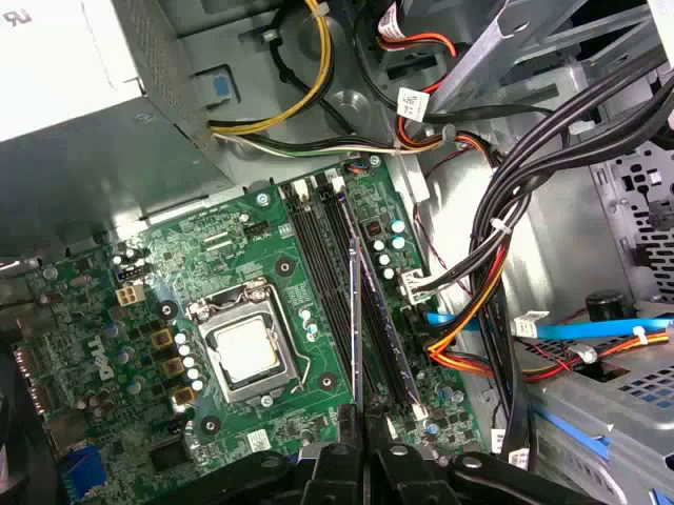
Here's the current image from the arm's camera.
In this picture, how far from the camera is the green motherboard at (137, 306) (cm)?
24.9 centimetres
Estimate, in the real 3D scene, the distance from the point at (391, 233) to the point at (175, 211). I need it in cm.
13.2 centimetres
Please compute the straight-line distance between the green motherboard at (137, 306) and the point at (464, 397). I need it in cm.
20.9 centimetres
